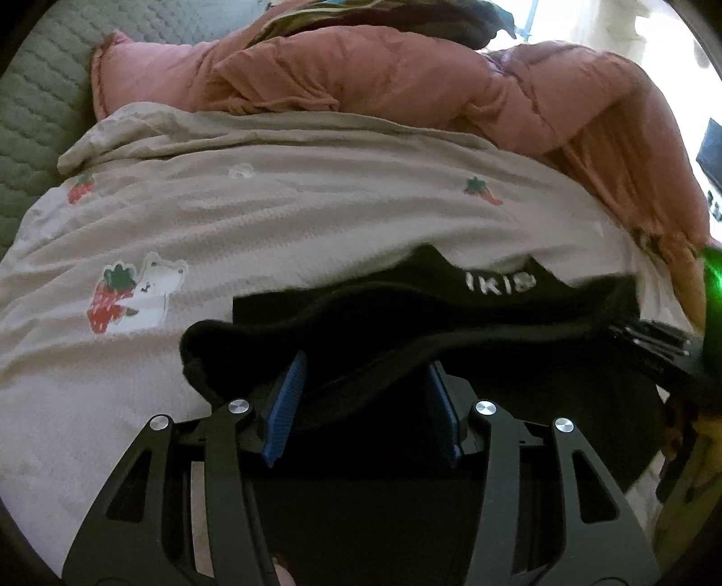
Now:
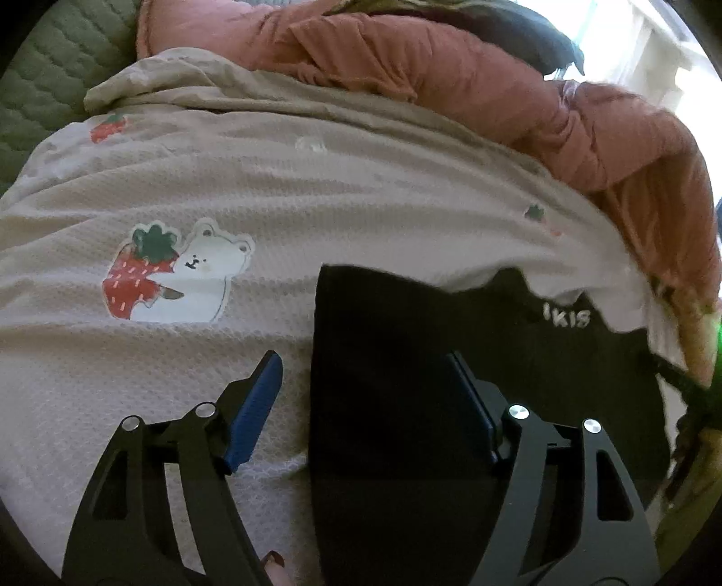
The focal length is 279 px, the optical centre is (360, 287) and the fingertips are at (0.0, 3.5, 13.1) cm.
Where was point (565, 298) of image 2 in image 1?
[506, 265]
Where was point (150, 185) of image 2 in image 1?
[114, 233]
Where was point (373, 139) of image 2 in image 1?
[301, 152]
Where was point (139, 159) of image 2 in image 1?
[105, 213]
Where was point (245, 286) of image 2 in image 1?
[178, 298]
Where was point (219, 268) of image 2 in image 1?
[163, 288]
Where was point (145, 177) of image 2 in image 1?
[110, 227]
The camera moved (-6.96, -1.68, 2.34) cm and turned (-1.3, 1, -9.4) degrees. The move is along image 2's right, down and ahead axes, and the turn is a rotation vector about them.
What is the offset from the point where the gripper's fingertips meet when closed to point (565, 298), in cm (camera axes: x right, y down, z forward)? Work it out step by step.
In image 1: (506, 265)
Lens distortion: too large to triangulate
Depth by eye ≈ 23.1 cm
Right of the camera ≈ 21.2 cm
Down from the camera ≈ 1.1 cm
Offset = (right, down, depth) - fingertips = (21.2, 1.1, 23.1) - (0.0, 3.5, 13.1) = (21.2, -2.4, 10.0) cm
Between the fingers? no
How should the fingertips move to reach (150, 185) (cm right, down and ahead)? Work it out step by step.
In image 1: (114, 233)
Lens distortion: too large to triangulate
Depth by eye ≈ 15.6 cm
Right of the camera ≈ -15.8 cm
Down from the camera ≈ -7.7 cm
Offset = (right, down, depth) - fingertips = (-15.8, -7.7, 15.6) - (0.0, 3.5, 13.1) = (-15.8, -11.2, 2.5) cm
Between the fingers? no
